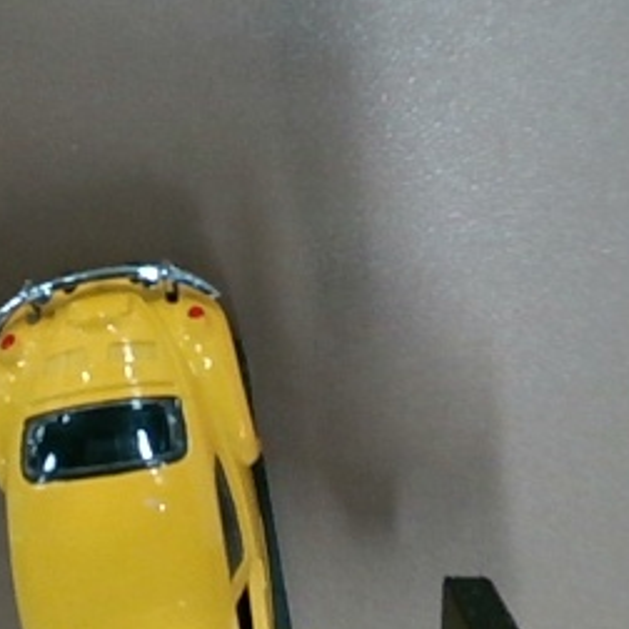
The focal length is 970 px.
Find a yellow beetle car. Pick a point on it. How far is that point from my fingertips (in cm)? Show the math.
Where the fingertips would meet: at (159, 596), depth ≈ 16.4 cm
Yellow beetle car: at (121, 433), depth ≈ 14.4 cm
Ahead = object depth − fingertip depth = 14.4 − 16.4 = -2.0 cm
Right of the fingertips ≈ -0.4 cm
Down from the fingertips ≈ -3.2 cm
Total distance = √(ahead² + right² + down²) = √((-2.0)² + (-0.4)² + (-3.2)²) = 3.8 cm
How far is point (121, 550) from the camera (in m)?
0.143
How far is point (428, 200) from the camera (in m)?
0.167
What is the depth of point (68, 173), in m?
0.167
